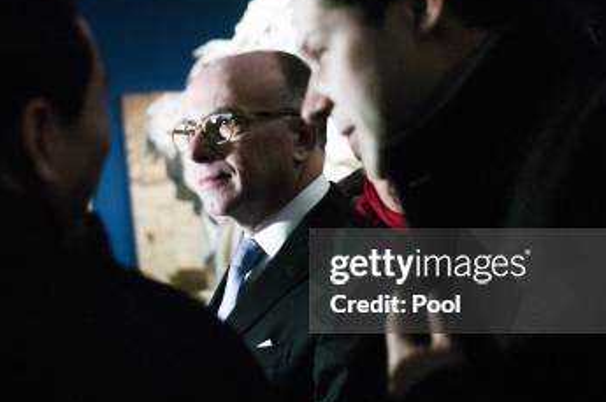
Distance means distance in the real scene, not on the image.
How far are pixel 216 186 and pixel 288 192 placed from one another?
127 mm

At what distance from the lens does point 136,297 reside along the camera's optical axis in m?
1.09

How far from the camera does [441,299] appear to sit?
1.43m

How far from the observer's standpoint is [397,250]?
64.3 inches

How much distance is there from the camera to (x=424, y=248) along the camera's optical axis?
4.89 ft

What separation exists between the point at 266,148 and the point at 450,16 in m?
0.80

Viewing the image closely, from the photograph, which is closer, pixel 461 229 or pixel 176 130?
pixel 461 229

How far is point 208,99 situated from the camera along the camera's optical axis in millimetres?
2200

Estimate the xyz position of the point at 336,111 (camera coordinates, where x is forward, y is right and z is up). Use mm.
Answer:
(1466, 40, 107)

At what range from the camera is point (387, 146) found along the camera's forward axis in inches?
55.2

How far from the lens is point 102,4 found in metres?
5.69

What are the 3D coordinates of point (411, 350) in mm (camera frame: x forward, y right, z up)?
(1282, 112, -154)

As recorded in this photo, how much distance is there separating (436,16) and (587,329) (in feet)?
1.29

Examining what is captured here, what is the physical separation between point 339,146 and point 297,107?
965mm

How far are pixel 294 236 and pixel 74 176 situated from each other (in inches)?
35.6

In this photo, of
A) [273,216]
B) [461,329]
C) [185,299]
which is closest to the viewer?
[185,299]

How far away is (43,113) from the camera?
3.50 feet

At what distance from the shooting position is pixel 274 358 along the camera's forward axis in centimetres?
178

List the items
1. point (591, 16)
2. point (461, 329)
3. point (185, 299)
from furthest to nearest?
point (591, 16) > point (461, 329) > point (185, 299)

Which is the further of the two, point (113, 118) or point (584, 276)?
point (113, 118)

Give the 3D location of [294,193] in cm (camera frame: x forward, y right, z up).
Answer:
(214, -2, 1)

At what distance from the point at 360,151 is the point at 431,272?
17 centimetres

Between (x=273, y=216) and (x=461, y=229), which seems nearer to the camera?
(x=461, y=229)
